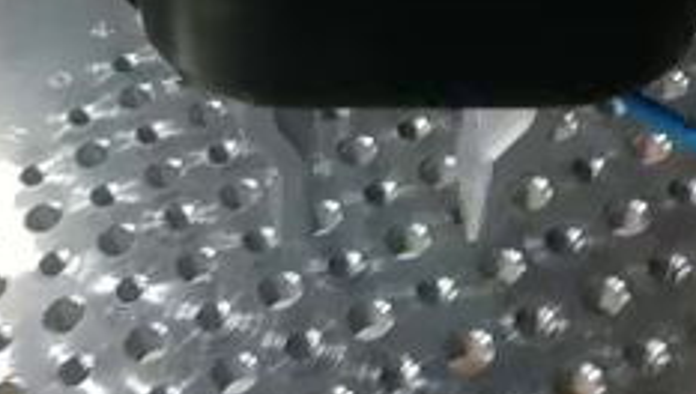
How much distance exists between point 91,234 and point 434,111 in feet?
0.27

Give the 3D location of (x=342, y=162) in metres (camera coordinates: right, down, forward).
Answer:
(-0.001, -0.008, 0.206)

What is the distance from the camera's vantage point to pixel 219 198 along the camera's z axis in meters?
0.20

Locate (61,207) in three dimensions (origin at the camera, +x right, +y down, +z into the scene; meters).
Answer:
(-0.066, 0.002, 0.207)

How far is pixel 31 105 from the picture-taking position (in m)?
0.23

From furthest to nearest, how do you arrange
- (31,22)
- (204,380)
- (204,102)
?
(31,22) > (204,102) > (204,380)

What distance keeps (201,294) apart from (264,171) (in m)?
0.03

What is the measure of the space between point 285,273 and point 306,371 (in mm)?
23

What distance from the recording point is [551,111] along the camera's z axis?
20.8cm

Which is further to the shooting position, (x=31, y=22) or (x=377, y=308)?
(x=31, y=22)

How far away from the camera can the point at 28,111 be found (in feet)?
0.75

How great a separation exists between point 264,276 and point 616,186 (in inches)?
3.02

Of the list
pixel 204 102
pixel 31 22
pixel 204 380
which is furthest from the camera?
pixel 31 22

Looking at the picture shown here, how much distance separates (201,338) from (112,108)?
7.3 cm

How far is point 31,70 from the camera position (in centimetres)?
23.8

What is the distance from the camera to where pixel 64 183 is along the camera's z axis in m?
0.21

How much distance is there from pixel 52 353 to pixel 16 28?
0.354 feet

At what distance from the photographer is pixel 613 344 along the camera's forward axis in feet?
0.56

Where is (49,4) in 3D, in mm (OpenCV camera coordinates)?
(-84, -54, 254)

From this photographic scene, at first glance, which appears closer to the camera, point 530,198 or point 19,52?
point 530,198

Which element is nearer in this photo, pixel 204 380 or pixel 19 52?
pixel 204 380

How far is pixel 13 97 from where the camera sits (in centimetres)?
23.2

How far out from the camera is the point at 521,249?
186mm
